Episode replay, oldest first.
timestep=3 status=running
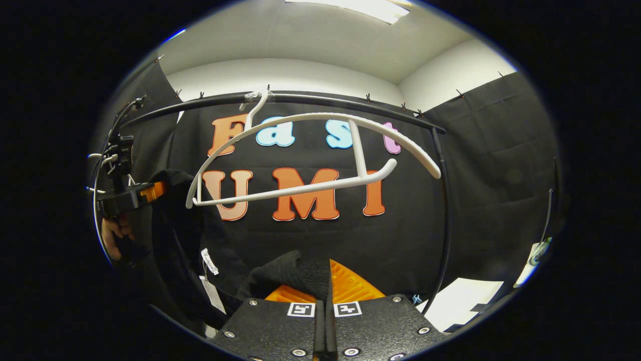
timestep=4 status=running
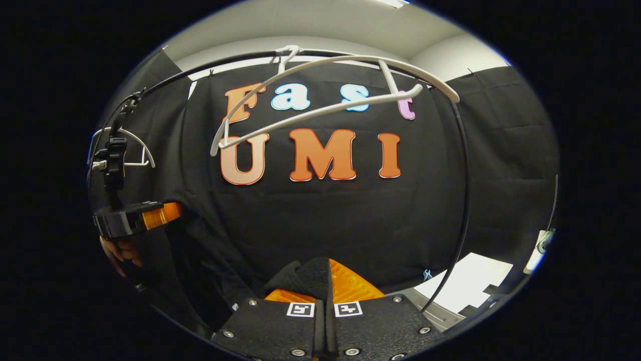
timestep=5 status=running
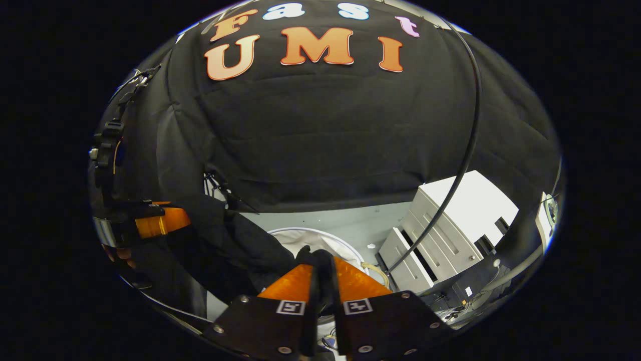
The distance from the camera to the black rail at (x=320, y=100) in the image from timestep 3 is 25.4cm.
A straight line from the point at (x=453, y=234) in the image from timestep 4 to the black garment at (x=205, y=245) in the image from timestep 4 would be 189.2cm long.
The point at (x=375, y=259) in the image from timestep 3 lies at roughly 83.3cm from the camera.
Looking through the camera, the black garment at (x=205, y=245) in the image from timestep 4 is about 69.8cm away.
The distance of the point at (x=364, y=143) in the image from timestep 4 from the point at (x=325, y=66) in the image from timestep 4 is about 86.7cm.
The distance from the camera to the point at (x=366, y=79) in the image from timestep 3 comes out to 198.4cm.
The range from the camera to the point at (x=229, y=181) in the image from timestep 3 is 81.6cm.
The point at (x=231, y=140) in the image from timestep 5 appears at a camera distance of 74.4cm.
